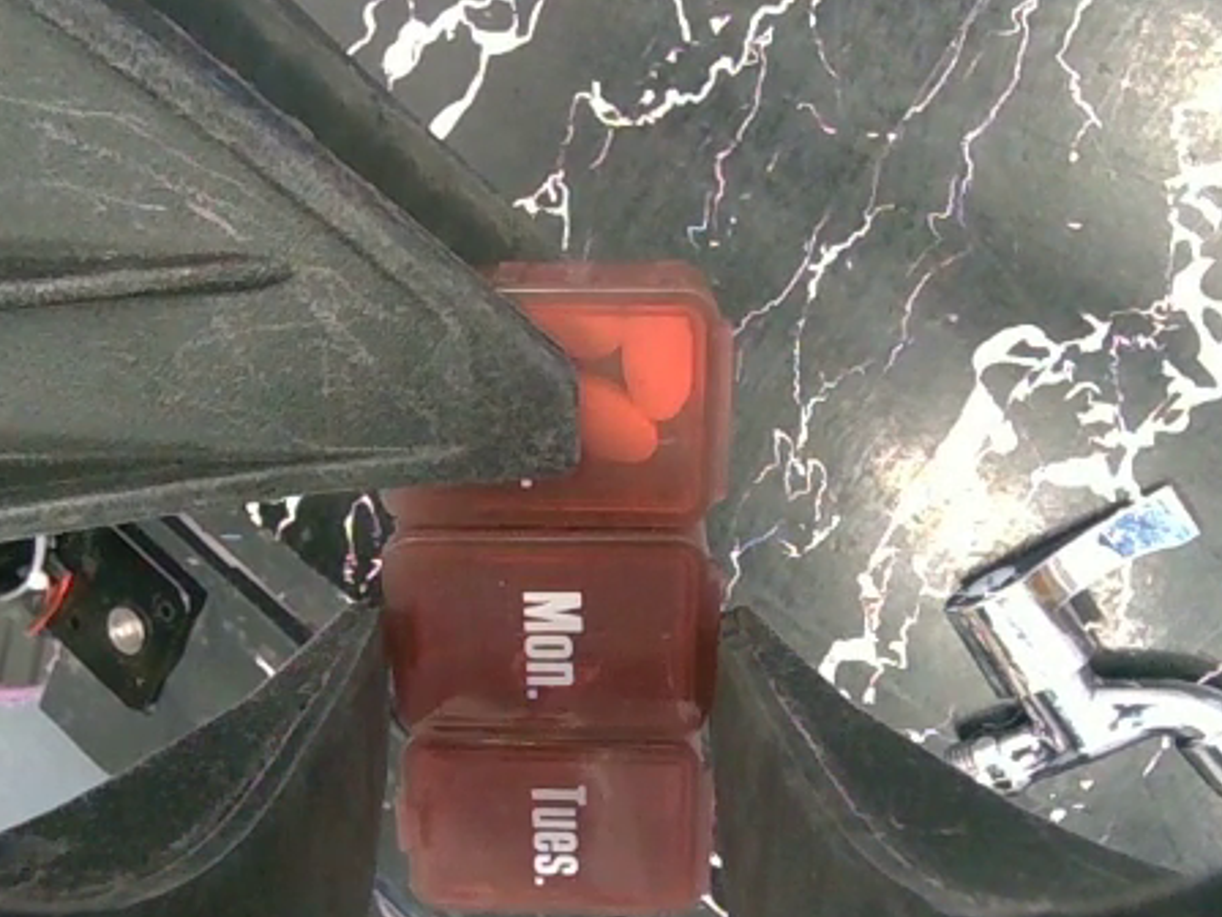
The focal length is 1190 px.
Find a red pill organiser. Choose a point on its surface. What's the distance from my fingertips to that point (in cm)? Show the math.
Where the fingertips would meet: at (551, 630), depth ≈ 14.9 cm
Red pill organiser: at (552, 590), depth ≈ 14.1 cm
Forward = object depth - fingertip depth = 14.1 - 14.9 = -0.8 cm
Right of the fingertips ≈ 0.0 cm
Down from the fingertips ≈ -0.6 cm
Total distance = √(forward² + right² + down²) = √((-0.8)² + 0.0² + (-0.6)²) = 1.0 cm
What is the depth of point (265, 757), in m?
0.094
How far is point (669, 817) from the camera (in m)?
0.147
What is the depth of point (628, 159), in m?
0.364
